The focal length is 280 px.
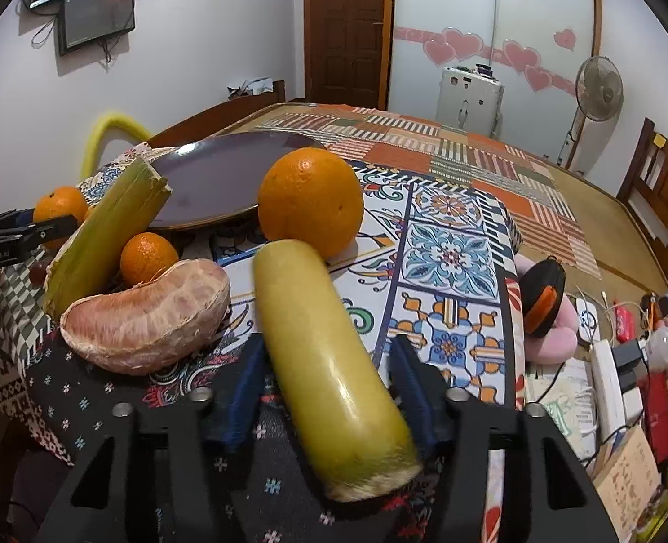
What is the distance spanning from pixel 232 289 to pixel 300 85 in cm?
292.5

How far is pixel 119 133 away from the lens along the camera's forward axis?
91.8 cm

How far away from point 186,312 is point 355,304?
0.273ft

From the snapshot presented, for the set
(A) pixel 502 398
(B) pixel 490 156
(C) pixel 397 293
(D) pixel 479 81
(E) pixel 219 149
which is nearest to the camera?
(A) pixel 502 398

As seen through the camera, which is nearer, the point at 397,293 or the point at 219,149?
the point at 397,293

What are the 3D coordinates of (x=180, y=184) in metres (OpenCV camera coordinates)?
(-0.146, -0.084, 0.228)

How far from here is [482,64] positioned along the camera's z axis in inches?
45.13

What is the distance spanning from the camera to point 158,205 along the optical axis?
0.134m

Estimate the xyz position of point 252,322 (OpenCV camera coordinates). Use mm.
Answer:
(-41, 26, 133)

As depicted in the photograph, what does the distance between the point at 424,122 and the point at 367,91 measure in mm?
1545

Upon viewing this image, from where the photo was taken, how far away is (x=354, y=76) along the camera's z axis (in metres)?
2.118

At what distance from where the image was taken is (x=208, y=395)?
0.071 m

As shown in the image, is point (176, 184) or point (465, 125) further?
point (465, 125)

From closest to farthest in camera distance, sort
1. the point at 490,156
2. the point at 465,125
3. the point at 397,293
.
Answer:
the point at 397,293 → the point at 490,156 → the point at 465,125

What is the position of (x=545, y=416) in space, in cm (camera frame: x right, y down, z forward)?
(6.3, 4.3, 5.6)

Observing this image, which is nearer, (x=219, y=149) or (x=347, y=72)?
(x=219, y=149)

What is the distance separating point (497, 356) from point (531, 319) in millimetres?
191

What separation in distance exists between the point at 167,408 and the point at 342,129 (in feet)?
3.204

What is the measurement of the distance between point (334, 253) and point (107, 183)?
1.127 feet

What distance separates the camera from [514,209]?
0.572 meters

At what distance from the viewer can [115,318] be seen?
96mm

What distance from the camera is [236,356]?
11.9 cm

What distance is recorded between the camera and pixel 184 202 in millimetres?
203
